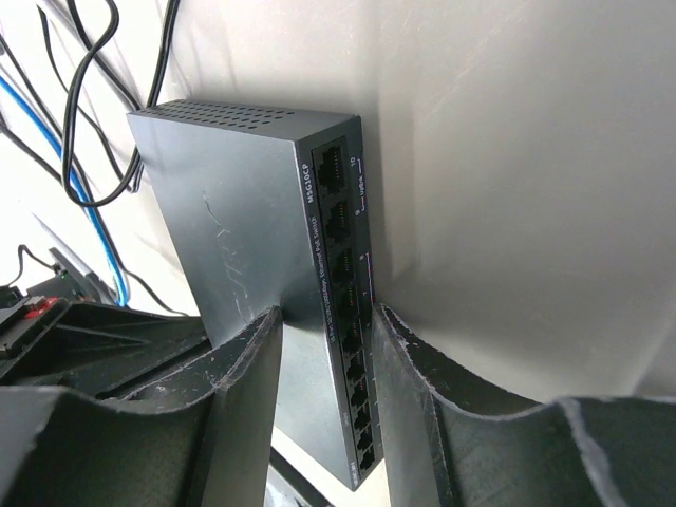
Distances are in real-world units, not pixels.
The distance separating the spot at pixel (462,61) and the spot at pixel (655,360) is roughly 0.078 m.
The distance separating the spot at pixel (468,128) and the spot at pixel (365,288) is roughly 0.063 m.
The distance separating the spot at pixel (218,179) and the spot at pixel (506,310) is roughly 0.098 m.
In camera coordinates, the spot at pixel (534,148) has a depth of 0.087 m.
